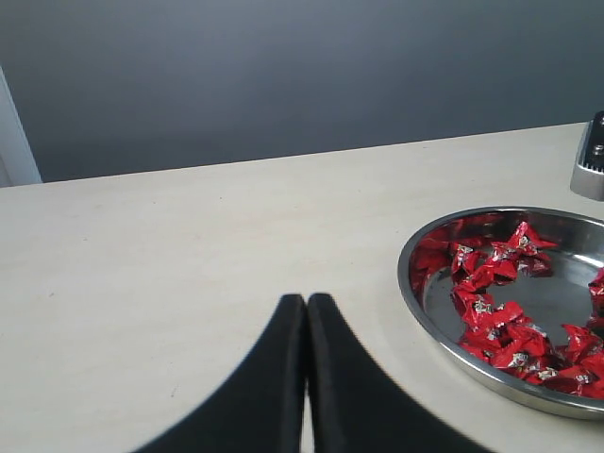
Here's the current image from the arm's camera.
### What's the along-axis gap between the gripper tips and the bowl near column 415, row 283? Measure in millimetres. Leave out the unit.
265

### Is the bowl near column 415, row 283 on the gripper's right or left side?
right

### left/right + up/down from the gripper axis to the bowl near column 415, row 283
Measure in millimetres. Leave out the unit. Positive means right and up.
(102, -140)

